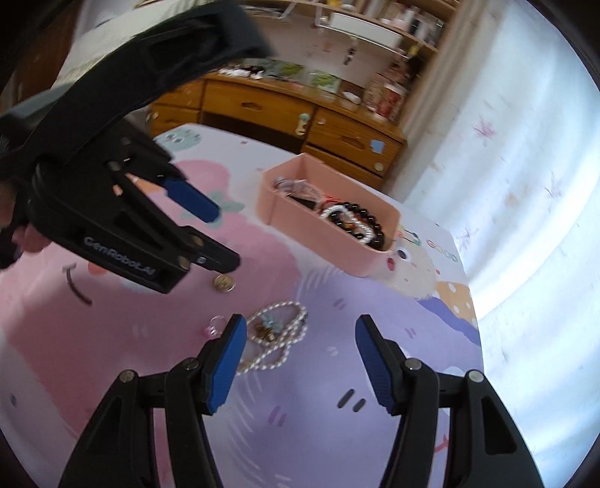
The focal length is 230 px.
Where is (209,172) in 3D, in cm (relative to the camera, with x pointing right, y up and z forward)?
(-14.1, 13.2, 31.4)

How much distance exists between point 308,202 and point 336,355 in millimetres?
189

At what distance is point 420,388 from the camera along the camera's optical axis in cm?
5.8

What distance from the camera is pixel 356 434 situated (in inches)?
5.78

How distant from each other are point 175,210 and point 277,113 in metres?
0.70

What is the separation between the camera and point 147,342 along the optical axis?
0.15 meters

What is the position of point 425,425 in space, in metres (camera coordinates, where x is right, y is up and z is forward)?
(0.034, -0.046, 0.043)

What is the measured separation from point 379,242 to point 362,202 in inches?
2.97

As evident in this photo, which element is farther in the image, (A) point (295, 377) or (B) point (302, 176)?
(B) point (302, 176)

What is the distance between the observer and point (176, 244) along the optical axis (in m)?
0.10

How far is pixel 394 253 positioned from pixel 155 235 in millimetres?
307

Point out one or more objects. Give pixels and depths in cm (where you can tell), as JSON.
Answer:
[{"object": "pearl bracelet", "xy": [347, 222]}, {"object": "pink ring", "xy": [213, 327]}, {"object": "pearl necklace", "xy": [281, 334]}, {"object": "white curtain", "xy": [506, 150]}, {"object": "pink tray", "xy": [319, 244], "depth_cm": 25.7}]

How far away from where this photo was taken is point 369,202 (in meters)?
0.33

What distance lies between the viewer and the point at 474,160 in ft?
1.22

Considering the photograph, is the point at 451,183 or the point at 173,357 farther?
the point at 451,183

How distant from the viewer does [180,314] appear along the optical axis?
0.567ft

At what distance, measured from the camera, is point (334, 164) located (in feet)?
2.73

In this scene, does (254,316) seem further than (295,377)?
Yes
